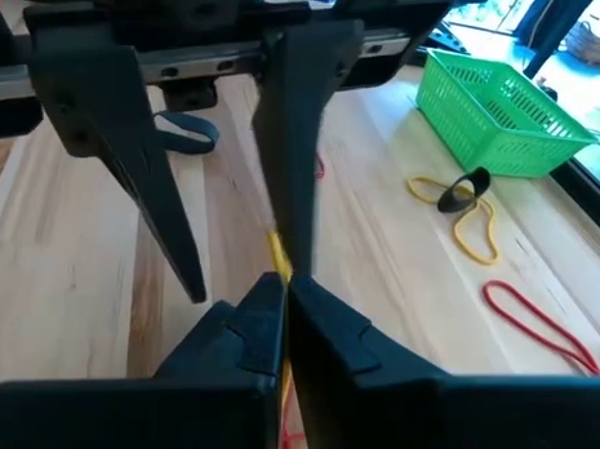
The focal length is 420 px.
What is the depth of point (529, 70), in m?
2.949
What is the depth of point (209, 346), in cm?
6.6
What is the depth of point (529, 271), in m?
0.314
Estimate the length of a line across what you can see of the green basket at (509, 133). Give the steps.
Actual size ≈ 15.9 cm
Edge pixels: (426, 65), (550, 169)
Size in pixels = √((550 − 426)² + (169 − 65)²) = 162 px
